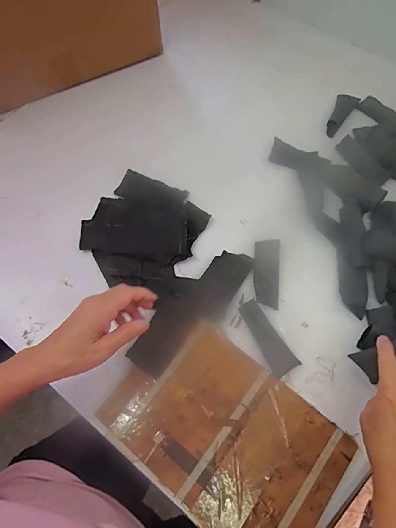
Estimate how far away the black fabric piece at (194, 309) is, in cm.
45.9
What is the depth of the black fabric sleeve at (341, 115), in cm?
60.1
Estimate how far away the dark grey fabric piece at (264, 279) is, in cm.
48.1
